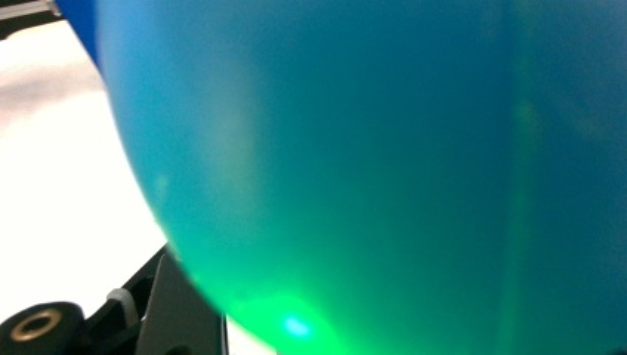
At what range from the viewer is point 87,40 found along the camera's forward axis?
29.0cm

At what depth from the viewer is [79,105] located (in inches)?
12.05

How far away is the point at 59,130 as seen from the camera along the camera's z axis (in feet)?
0.926

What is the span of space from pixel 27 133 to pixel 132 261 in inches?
7.47

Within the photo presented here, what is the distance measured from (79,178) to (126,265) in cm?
9.7

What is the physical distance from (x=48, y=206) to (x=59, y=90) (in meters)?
0.166

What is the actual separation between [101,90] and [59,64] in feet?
0.328

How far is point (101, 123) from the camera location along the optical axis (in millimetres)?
285

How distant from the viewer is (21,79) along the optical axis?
348 mm

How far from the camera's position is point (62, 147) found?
26.7 cm

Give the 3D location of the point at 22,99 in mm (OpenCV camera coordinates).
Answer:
(-291, -77, 320)

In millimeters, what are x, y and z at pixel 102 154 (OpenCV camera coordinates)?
(-170, -18, 259)

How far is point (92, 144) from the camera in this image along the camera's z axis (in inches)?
10.53

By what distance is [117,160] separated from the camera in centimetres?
25.2

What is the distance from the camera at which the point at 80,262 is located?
0.644ft

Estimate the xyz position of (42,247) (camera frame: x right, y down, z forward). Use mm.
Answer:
(-173, 45, 204)

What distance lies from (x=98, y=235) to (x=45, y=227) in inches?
1.62
